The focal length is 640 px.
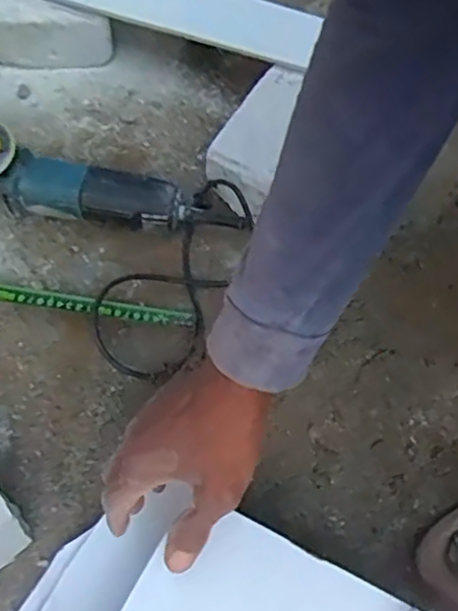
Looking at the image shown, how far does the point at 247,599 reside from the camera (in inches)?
18.54

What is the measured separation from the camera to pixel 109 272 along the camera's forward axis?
73.0cm

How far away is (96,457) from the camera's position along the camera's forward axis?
0.611 meters

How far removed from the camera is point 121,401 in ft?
2.108

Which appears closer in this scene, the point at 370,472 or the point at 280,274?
the point at 280,274

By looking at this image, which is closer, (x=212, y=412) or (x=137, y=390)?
(x=212, y=412)

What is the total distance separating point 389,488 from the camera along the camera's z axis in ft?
1.958

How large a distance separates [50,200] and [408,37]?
49.9cm

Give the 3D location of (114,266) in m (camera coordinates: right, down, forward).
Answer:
(-0.127, -0.043, 0.735)

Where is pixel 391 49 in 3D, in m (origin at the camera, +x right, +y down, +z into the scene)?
(0.079, -0.124, 0.313)

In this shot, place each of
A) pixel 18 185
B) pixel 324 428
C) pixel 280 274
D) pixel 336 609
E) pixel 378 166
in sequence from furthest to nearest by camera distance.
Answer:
pixel 18 185 → pixel 324 428 → pixel 336 609 → pixel 280 274 → pixel 378 166

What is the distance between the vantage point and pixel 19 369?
0.663 meters

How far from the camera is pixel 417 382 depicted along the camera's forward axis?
25.79 inches

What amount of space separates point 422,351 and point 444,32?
0.420 metres

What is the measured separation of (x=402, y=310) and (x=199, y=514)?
14.49 inches

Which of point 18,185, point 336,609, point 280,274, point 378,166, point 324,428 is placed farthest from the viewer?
point 18,185

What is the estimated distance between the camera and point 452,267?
735mm

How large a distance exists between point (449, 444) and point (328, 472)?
12.8 cm

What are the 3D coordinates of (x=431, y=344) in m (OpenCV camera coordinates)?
(0.219, 0.043, 0.679)

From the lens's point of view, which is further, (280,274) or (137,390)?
(137,390)

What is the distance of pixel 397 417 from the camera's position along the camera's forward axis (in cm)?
63.6

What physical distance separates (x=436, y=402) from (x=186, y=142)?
0.456 meters

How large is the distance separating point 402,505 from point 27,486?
1.136 ft
